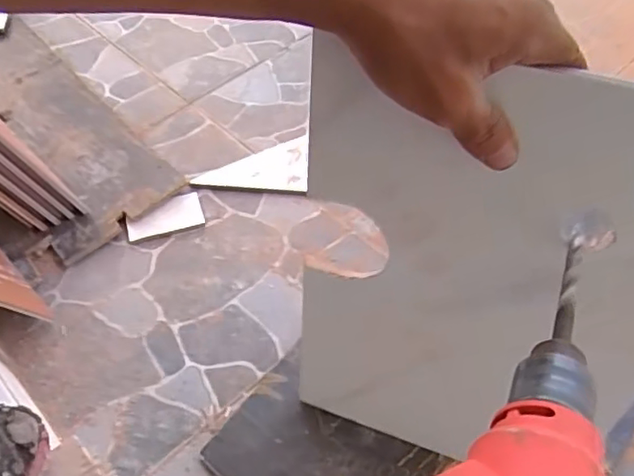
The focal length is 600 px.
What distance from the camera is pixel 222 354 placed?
0.642 metres

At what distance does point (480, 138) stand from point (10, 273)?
0.569 meters

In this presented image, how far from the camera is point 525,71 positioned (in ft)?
0.941

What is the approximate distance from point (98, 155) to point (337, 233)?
346mm

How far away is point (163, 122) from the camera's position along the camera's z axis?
866 mm

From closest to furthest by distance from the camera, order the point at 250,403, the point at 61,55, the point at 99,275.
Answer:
the point at 250,403, the point at 99,275, the point at 61,55

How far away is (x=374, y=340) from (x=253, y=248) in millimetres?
281

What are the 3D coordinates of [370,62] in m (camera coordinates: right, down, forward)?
(0.025, -0.083, 0.287)

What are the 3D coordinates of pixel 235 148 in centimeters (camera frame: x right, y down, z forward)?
(-11.3, -12.3, 83.1)

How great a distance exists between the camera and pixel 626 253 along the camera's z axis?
344mm

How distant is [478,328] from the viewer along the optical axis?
17.06 inches

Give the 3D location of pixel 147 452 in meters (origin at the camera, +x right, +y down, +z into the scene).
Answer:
(-0.166, 0.210, 0.583)

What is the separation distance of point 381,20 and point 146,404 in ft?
1.586

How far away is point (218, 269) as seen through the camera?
2.327ft

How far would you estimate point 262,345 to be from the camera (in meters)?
0.646

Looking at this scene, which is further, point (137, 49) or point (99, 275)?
point (137, 49)

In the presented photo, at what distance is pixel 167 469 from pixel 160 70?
62.3 centimetres

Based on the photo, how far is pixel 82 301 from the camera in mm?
681

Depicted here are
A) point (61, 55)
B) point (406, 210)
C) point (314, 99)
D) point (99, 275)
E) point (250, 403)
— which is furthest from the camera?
point (61, 55)

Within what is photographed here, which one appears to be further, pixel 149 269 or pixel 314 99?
pixel 149 269

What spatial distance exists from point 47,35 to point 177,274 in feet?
1.954

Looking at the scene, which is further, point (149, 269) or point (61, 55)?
point (61, 55)

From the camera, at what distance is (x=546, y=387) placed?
0.248 m
